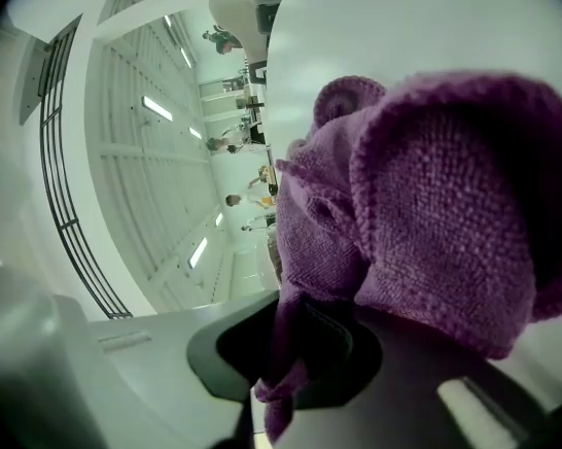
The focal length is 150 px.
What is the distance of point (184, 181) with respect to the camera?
422.7 centimetres

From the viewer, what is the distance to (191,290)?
11.016 feet

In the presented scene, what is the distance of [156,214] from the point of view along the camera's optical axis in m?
2.644

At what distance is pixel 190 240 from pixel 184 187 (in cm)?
154.8

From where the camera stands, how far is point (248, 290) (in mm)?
4801

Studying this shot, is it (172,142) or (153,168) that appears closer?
(153,168)

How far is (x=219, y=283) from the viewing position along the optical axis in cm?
513.8

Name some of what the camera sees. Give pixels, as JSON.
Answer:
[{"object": "cloth", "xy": [445, 195]}]

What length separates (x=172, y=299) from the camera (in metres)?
2.501

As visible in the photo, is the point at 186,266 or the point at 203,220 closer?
the point at 186,266

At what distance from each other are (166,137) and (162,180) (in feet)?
4.237

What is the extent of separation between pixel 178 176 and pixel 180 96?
2.976 metres

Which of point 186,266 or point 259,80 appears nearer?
point 259,80

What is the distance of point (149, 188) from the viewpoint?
8.161ft

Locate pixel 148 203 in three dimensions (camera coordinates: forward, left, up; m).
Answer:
(2.424, 2.441, 0.369)

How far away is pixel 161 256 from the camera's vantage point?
2531 mm

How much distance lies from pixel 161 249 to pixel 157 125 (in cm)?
284.6

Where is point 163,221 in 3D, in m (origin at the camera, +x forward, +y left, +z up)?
(2.847, 2.433, 0.040)
